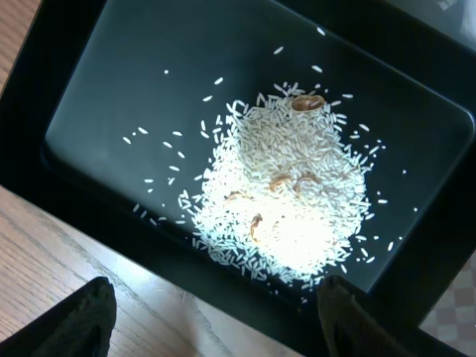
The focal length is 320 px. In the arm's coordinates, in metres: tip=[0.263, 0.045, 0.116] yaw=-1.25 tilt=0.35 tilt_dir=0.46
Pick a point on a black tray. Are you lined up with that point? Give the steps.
Black tray: pixel (461, 182)
Going straight down, the gripper lands at: (221, 208)
Offset right in the picture: about 0.150 m
Offset up in the picture: about 0.021 m
Picture right, in the arm's axes = (cos(yaw), sin(yaw)) = (cos(-1.25), sin(-1.25)) = (0.315, -0.949)
Picture up, in the arm's axes = (-sin(yaw), cos(yaw)) = (0.949, 0.315)
Move = offset right * picture right + offset up * picture up = 0.150 * (0.315, -0.949) + 0.021 * (0.949, 0.315) = (0.067, -0.136) m
Target = tip + move = (0.263, 0.045) + (0.067, -0.136) = (0.330, -0.091) m
Length of the move = sqrt(0.067^2 + (-0.136)^2) = 0.152 m
Lined up (within 0.02 m)? 0.152 >= 0.02, so no
